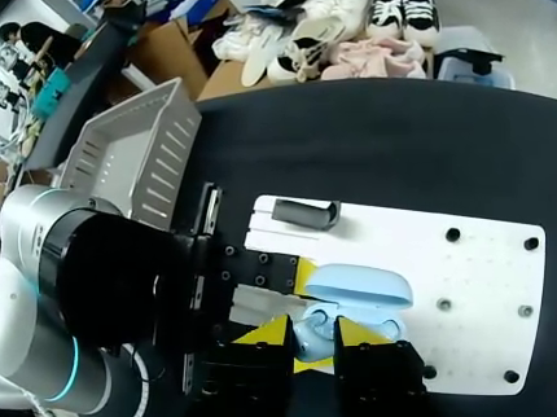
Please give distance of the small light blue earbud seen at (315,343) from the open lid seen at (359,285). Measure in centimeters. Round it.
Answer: ~3 centimetres
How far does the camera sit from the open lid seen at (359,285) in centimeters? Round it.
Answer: ~11 centimetres
